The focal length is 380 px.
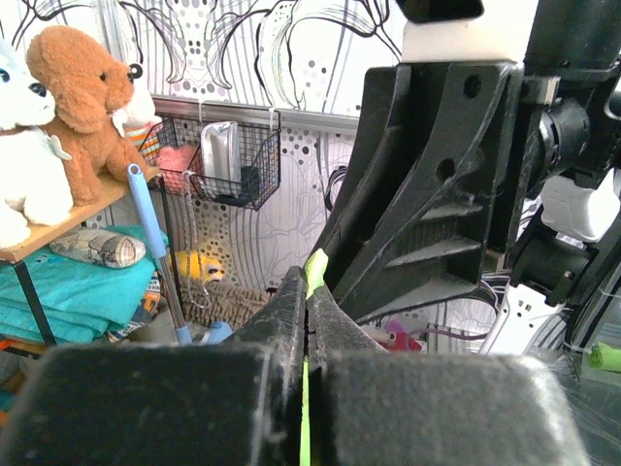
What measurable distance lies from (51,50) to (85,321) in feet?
1.142

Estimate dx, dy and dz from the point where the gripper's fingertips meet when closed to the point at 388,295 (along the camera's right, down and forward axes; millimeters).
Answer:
(38, 11, 25)

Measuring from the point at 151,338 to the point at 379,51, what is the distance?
2.088ft

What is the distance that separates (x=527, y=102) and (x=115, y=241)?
591mm

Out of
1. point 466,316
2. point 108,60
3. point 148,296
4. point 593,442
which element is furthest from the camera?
point 466,316

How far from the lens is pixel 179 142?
2.717ft

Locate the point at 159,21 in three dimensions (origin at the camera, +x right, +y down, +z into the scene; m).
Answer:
(-0.296, -0.425, 0.734)

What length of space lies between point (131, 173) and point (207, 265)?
1.512 ft

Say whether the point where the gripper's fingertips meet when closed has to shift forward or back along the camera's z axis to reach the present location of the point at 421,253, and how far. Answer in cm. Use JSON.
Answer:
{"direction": "forward", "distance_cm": 2.5}

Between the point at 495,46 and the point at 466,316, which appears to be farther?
the point at 466,316

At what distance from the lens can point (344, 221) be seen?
17.1 cm

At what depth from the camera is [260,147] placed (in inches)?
30.34

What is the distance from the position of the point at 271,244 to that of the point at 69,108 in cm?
53.6

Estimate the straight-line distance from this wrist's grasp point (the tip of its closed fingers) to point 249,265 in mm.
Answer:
854

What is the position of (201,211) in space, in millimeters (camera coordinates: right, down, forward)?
(-273, -69, 945)

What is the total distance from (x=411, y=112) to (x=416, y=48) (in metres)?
0.028

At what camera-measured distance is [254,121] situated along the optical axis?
76.4cm

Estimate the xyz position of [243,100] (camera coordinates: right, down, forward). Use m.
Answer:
(-0.137, -0.281, 0.766)

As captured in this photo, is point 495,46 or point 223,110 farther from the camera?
point 223,110

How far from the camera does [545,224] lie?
0.445 m

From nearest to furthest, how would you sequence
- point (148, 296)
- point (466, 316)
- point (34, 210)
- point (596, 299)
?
1. point (34, 210)
2. point (148, 296)
3. point (596, 299)
4. point (466, 316)

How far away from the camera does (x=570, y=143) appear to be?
22.2cm

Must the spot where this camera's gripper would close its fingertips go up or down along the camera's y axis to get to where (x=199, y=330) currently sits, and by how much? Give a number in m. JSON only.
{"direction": "down", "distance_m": 0.186}

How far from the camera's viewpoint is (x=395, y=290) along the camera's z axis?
176 millimetres

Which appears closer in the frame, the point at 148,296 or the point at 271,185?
the point at 148,296

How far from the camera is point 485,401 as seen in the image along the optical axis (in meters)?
0.033

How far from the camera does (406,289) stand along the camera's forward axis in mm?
180
